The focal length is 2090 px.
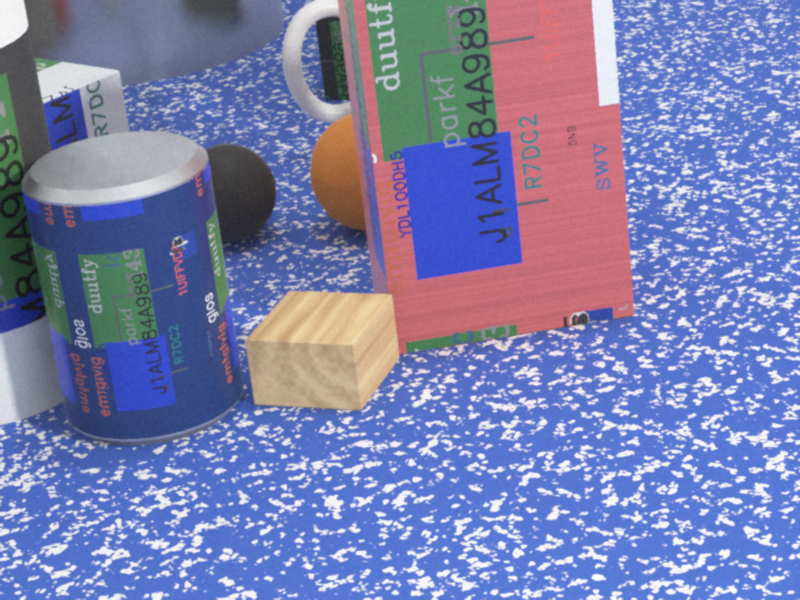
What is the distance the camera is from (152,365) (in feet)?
2.69

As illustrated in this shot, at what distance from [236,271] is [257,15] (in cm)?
37.3

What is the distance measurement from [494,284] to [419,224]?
1.71 inches

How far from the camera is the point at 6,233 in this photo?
844 millimetres

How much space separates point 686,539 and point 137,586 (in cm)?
19.3

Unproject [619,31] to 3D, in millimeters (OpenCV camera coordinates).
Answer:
(135, -165, 1285)

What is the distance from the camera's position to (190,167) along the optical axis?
0.81 m

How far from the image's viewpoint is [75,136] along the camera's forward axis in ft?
3.51

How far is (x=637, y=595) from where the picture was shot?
0.70 metres

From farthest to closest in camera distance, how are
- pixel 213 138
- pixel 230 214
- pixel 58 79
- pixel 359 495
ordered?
pixel 213 138 > pixel 58 79 > pixel 230 214 > pixel 359 495

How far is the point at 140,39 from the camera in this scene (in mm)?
1285

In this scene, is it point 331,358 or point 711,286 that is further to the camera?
point 711,286

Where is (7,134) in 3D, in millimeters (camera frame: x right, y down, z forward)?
(-157, -66, 834)

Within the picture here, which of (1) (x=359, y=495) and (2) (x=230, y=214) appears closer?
(1) (x=359, y=495)

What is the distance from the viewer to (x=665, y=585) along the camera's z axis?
0.70 m

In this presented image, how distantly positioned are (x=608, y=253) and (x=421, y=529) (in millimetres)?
187

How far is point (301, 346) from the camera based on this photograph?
840 millimetres
